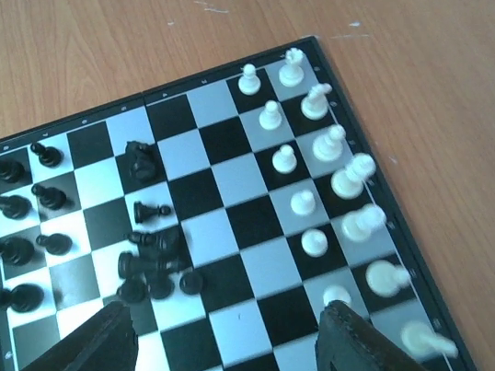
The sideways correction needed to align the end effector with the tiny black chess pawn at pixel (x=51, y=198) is 122 mm to the left.
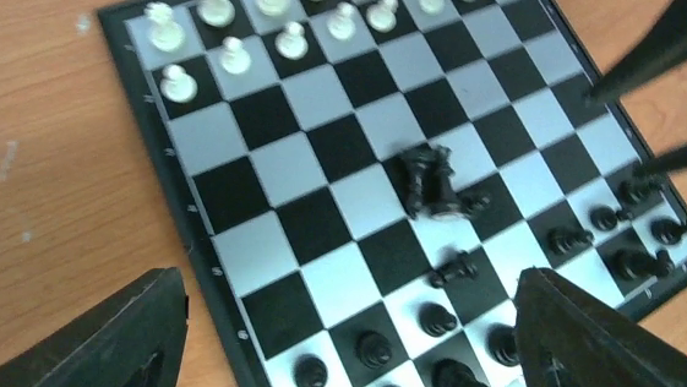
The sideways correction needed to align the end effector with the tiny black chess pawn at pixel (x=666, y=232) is 184 mm to the right.
